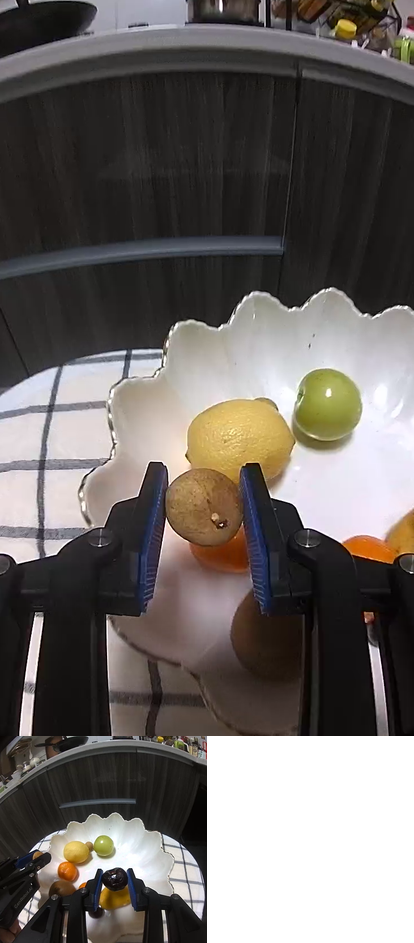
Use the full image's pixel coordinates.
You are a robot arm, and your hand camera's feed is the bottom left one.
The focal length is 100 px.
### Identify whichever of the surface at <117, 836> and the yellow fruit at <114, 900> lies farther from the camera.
the surface at <117, 836>

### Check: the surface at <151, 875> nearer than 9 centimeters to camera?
no

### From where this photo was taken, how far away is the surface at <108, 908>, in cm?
~14.3 centimeters

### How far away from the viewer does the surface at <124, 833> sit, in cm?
~25.1 centimeters

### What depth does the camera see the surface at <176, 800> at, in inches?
~18.7 inches

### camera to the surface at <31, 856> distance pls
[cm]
~13.8 centimeters

